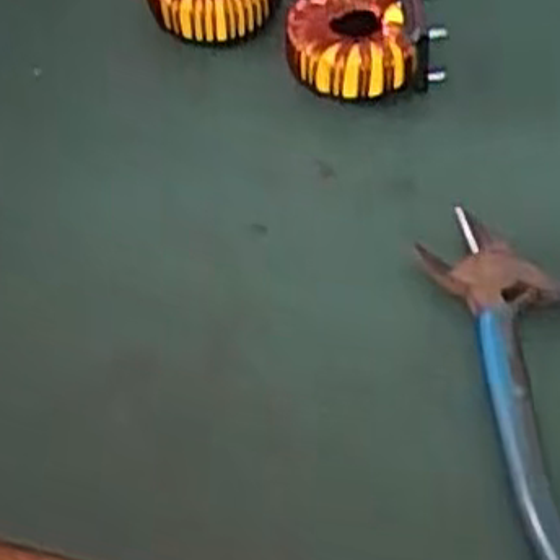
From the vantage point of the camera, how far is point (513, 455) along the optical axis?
0.979ft

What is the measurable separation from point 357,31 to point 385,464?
0.160 m

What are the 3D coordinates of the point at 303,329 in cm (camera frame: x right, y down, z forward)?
(0.7, 1.5, 34.4)

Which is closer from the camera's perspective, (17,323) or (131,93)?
(17,323)

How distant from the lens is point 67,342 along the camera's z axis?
1.154 ft

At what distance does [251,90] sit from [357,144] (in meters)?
0.046

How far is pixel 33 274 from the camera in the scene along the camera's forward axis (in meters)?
0.373

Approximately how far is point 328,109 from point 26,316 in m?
0.126

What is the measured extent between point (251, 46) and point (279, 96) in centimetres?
2.7

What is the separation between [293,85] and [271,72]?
0.010 m

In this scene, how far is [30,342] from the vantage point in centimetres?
35.6

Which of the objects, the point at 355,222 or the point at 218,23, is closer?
the point at 355,222

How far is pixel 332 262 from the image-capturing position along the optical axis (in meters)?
0.355

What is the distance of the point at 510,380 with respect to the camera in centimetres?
31.2

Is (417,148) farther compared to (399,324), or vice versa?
(417,148)

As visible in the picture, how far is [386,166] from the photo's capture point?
0.375m

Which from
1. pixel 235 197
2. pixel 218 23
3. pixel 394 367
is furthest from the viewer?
pixel 218 23

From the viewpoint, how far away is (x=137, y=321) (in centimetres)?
35.5

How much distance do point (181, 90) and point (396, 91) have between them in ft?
0.258

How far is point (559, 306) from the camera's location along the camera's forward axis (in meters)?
0.338

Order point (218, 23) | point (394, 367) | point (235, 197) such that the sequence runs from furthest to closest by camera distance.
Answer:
point (218, 23)
point (235, 197)
point (394, 367)

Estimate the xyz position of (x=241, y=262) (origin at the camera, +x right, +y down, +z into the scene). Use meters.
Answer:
(-0.012, -0.005, 0.361)

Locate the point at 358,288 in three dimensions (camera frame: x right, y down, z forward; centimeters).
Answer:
(2.5, 0.3, 34.9)
